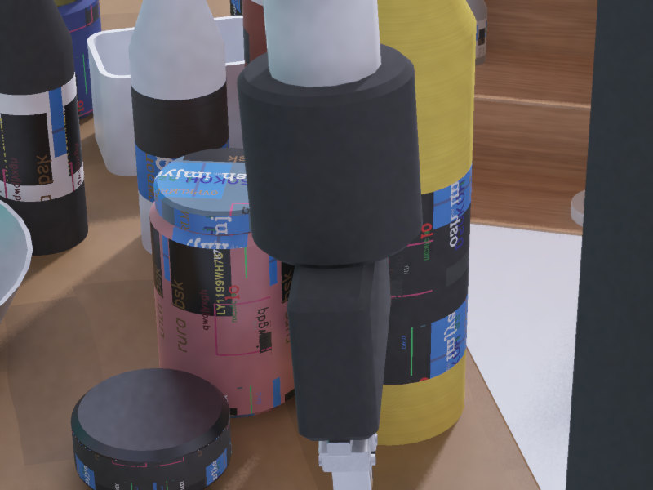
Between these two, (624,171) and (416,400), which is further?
(624,171)

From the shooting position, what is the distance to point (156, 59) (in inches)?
44.33

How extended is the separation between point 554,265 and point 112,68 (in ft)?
5.873

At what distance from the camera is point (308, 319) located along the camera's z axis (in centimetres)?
68.5

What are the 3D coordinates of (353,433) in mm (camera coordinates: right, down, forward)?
(10, 72, 705)

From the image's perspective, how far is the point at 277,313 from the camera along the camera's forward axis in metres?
1.011

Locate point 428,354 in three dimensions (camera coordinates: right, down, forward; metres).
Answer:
(0.055, 0.059, 0.993)

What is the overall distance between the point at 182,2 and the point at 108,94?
0.168m

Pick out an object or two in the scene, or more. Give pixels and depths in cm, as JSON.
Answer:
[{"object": "jar", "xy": [219, 284], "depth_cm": 99.0}]

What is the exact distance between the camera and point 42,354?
110.0cm

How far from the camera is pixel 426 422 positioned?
1.015 meters

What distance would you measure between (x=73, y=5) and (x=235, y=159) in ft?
1.164

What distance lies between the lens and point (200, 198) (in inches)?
38.83

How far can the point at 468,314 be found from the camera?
2912mm

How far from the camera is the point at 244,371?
1019 mm

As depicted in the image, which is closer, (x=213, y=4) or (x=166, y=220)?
(x=166, y=220)

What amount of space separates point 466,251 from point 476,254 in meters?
2.095
